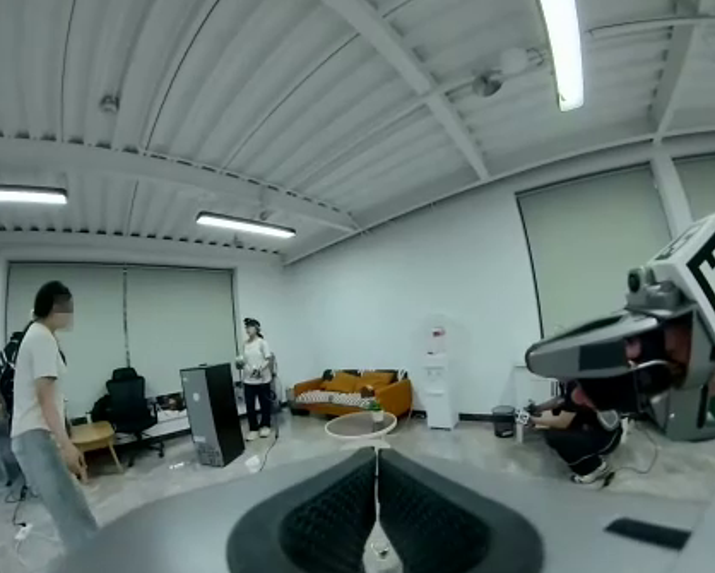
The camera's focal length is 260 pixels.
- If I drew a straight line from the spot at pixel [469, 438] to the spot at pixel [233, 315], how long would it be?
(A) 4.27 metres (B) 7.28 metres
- A
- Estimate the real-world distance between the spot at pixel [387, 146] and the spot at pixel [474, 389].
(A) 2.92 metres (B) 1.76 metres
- A
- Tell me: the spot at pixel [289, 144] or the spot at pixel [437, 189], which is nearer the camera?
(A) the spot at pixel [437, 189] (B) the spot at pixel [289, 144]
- B
